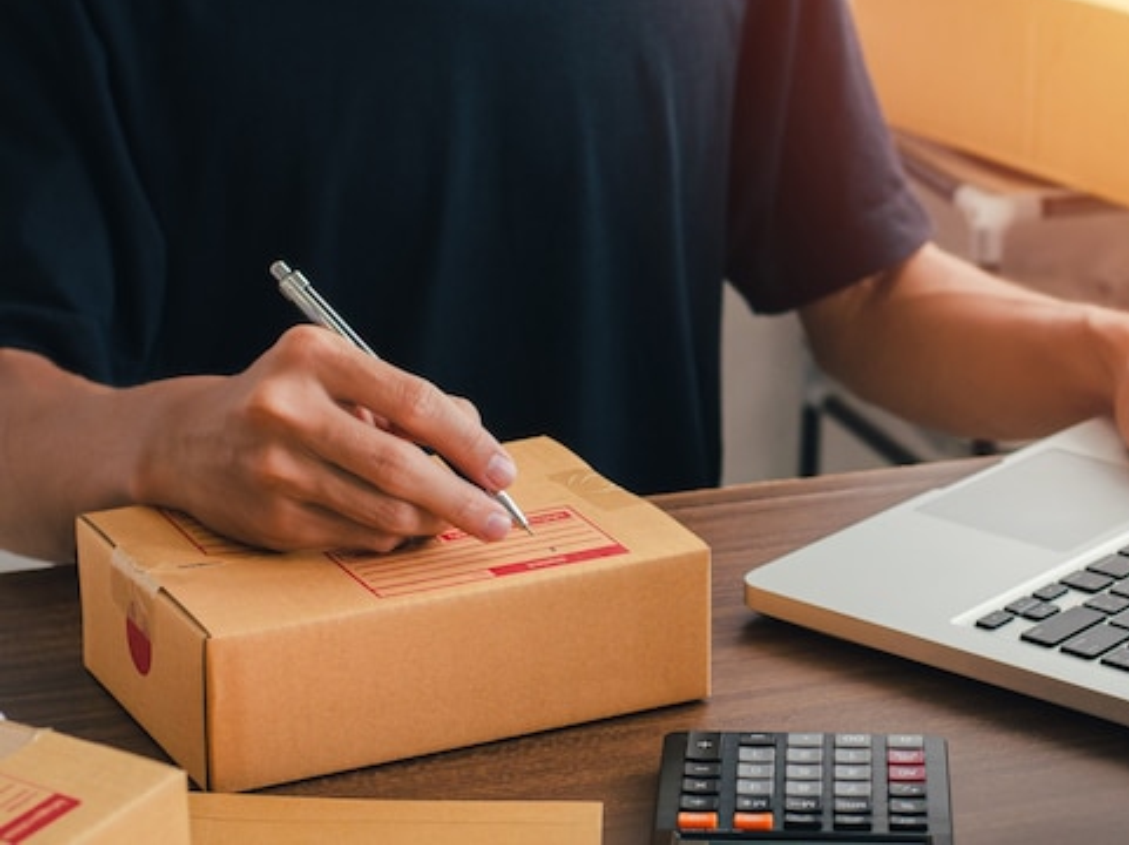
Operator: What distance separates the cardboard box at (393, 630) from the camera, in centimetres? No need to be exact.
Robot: 107 centimetres.
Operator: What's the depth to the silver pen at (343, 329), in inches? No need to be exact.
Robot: 46 inches.
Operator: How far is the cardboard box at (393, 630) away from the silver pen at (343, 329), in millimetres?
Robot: 144 millimetres.
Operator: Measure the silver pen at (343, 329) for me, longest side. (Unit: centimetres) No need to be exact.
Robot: 13 centimetres.
